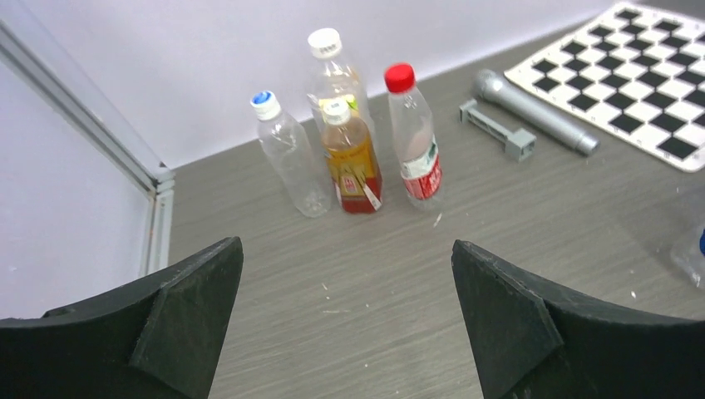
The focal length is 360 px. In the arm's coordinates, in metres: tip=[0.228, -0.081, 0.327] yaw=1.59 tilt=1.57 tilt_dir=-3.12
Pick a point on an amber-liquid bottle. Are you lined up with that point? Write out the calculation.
Amber-liquid bottle: pixel (352, 158)
Spot straight below the gripper: below the picture
Error right in the picture ≈ -0.038 m
Error up in the picture ≈ 0.255 m
Picture right, in the arm's axes = (cos(yaw), sin(yaw)) = (cos(1.59), sin(1.59)) = (-0.019, 1.000)
Picture up, in the arm's axes = (-sin(yaw), cos(yaw)) = (-1.000, -0.019)
Move = error right × picture right + error up × picture up = -0.038 × (-0.019, 1.000) + 0.255 × (-1.000, -0.019) = (-0.254, -0.043) m
New position = tip + move = (0.228, -0.081) + (-0.254, -0.043) = (-0.026, -0.124) m
Distance to move = √((-0.254)² + (-0.043)²) = 0.258 m
Lined up (within 0.02 m)? 0.258 ≥ 0.02, so no
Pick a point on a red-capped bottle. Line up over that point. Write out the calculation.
Red-capped bottle: pixel (414, 141)
Spot straight below the gripper: below the picture
Error right in the picture ≈ 0.042 m
Error up in the picture ≈ 0.240 m
Picture right, in the arm's axes = (cos(yaw), sin(yaw)) = (cos(1.59), sin(1.59)) = (-0.019, 1.000)
Picture up, in the arm's axes = (-sin(yaw), cos(yaw)) = (-1.000, -0.019)
Move = error right × picture right + error up × picture up = 0.042 × (-0.019, 1.000) + 0.240 × (-1.000, -0.019) = (-0.241, 0.037) m
New position = tip + move = (0.228, -0.081) + (-0.241, 0.037) = (-0.013, -0.044) m
Distance to move = √((-0.241)² + 0.037²) = 0.244 m
Lined up before moving (within 0.02 m)? 0.244 ≥ 0.02, so no
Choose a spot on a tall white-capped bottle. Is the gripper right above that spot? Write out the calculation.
Tall white-capped bottle: pixel (332, 75)
Spot straight below the gripper: below the picture
Error right in the picture ≈ -0.047 m
Error up in the picture ≈ 0.340 m
Picture right, in the arm's axes = (cos(yaw), sin(yaw)) = (cos(1.59), sin(1.59)) = (-0.019, 1.000)
Picture up, in the arm's axes = (-sin(yaw), cos(yaw)) = (-1.000, -0.019)
Move = error right × picture right + error up × picture up = -0.047 × (-0.019, 1.000) + 0.340 × (-1.000, -0.019) = (-0.339, -0.053) m
New position = tip + move = (0.228, -0.081) + (-0.339, -0.053) = (-0.111, -0.134) m
Distance to move = √((-0.339)² + (-0.053)²) = 0.343 m
Lined up (within 0.02 m)? 0.343 ≥ 0.02, so no
